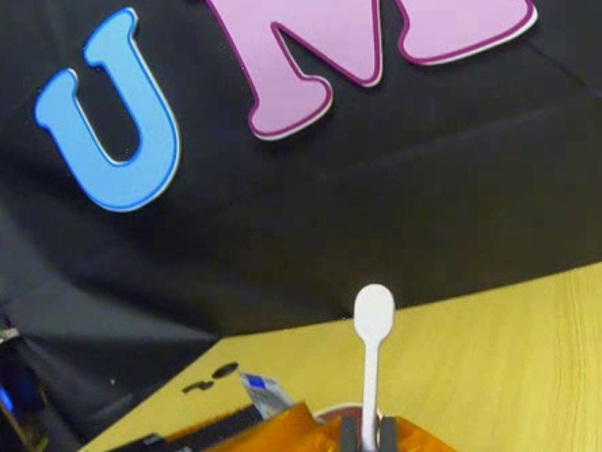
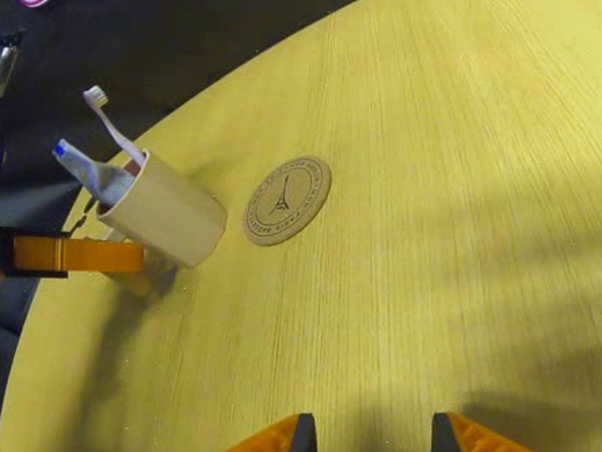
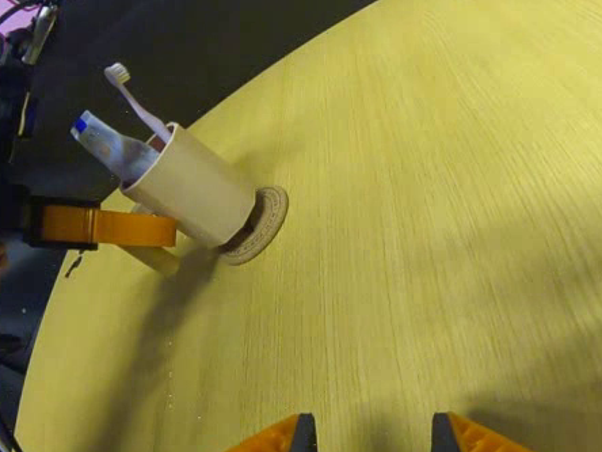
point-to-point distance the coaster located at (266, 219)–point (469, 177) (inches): 7.6
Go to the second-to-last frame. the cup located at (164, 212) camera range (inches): 14.1
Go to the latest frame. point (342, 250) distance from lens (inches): 12.0
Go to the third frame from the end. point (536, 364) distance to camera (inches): 13.1
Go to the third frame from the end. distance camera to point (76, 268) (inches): 32.1
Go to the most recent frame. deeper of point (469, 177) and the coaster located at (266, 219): coaster located at (266, 219)
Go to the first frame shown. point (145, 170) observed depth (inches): 24.6
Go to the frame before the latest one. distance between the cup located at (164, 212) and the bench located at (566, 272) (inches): 11.9
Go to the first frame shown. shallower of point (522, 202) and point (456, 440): point (456, 440)
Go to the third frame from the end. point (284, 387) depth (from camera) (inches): 20.7
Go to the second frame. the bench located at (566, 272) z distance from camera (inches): 6.9
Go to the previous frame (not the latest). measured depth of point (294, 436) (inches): 5.2
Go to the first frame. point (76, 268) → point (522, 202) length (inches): 32.2
